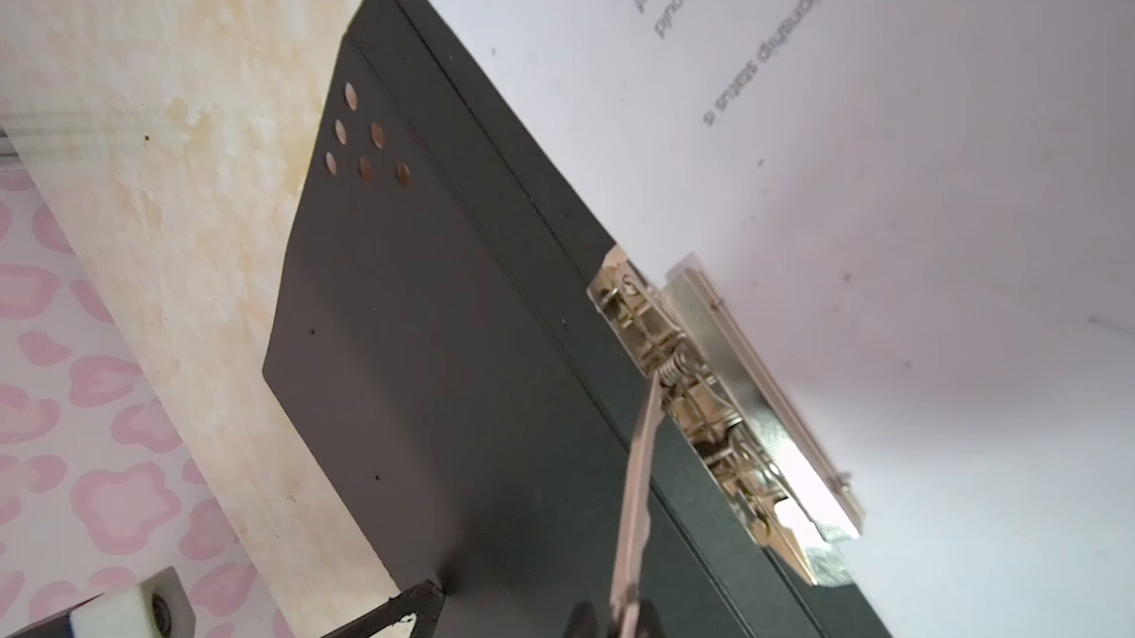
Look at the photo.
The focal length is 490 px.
| approx. length of the metal clip | 3.8 inches |
| the metal clip depth estimate | 4.8 inches |
